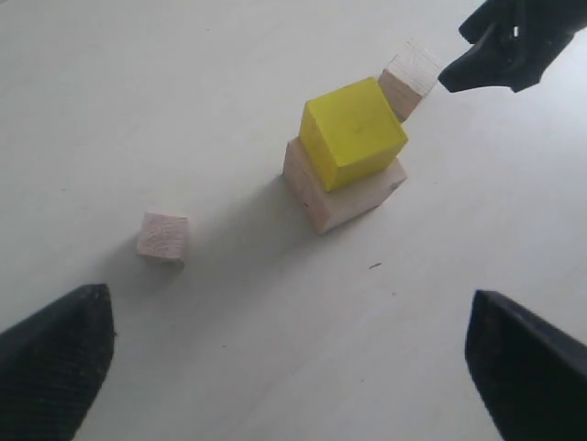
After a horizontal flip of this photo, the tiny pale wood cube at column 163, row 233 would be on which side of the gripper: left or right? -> right
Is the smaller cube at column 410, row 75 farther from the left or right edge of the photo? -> left
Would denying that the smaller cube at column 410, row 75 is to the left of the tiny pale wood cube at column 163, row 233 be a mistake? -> no
